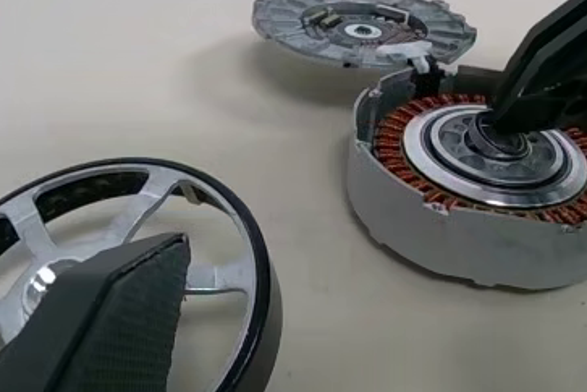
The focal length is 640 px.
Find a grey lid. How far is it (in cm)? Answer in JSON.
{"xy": [333, 23], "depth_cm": 26.3}
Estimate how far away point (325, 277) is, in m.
0.178
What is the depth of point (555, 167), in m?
0.190
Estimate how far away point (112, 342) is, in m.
0.072
